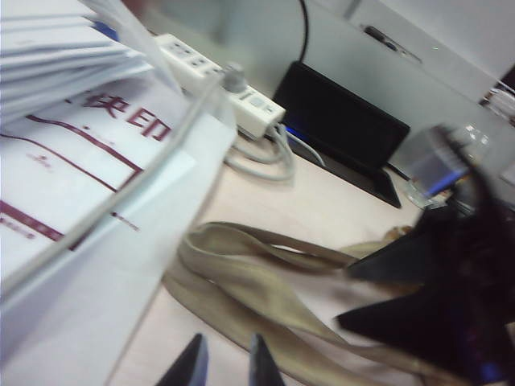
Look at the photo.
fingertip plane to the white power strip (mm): 382
